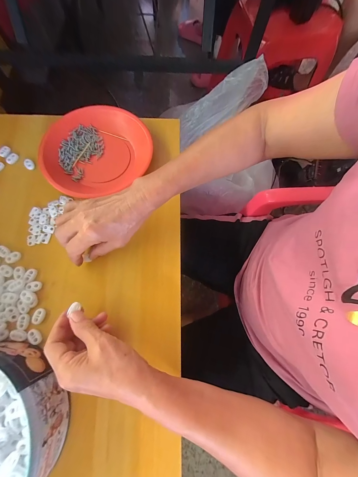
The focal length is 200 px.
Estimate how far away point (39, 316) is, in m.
0.297
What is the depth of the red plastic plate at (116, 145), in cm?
38.3
